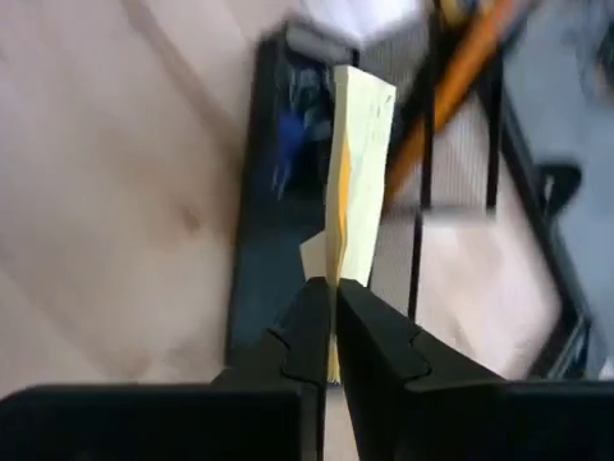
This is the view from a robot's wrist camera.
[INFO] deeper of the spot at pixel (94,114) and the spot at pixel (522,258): the spot at pixel (522,258)
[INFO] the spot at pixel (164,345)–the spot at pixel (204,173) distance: 9.8 cm
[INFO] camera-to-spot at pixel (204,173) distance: 24.0 cm
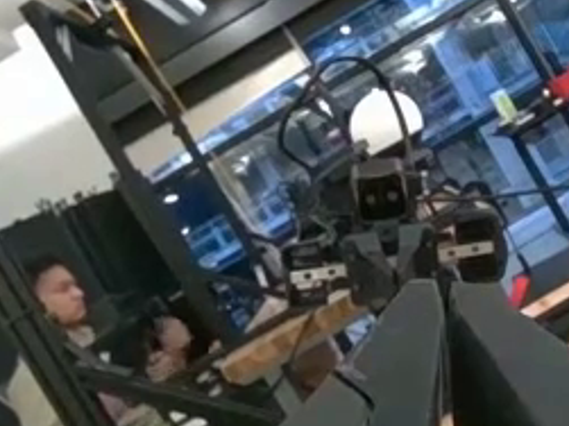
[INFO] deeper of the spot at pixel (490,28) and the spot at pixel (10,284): the spot at pixel (490,28)
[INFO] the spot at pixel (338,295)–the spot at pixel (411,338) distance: 58.9 cm
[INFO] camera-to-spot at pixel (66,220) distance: 344.0 cm
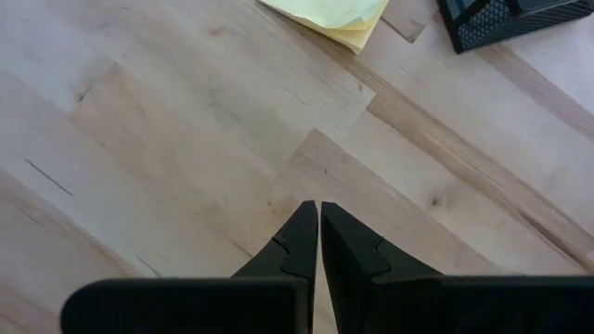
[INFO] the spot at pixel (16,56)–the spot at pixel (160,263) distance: 15.2 cm
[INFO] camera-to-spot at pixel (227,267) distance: 18.1 cm
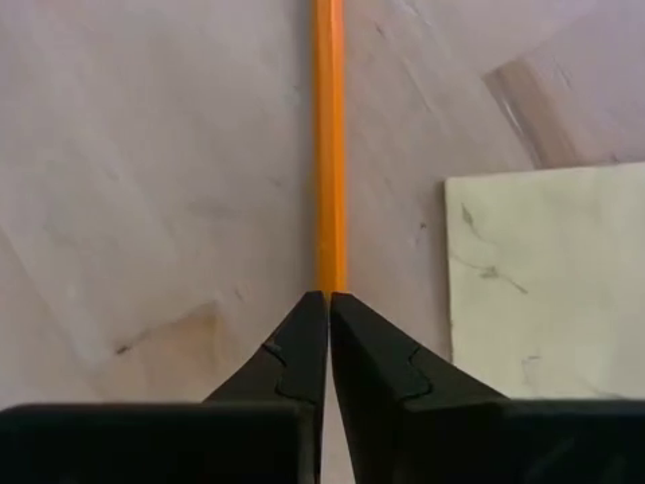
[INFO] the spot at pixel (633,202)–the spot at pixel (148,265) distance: 12.5 cm
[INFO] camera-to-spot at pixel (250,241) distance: 11.5 cm
